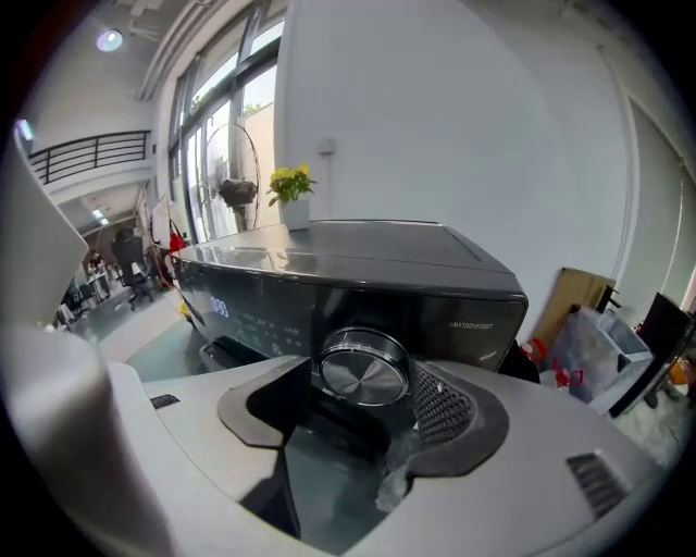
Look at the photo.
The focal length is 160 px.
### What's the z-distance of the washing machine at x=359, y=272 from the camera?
3.4 inches

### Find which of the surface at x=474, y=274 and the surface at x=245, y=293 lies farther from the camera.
the surface at x=245, y=293

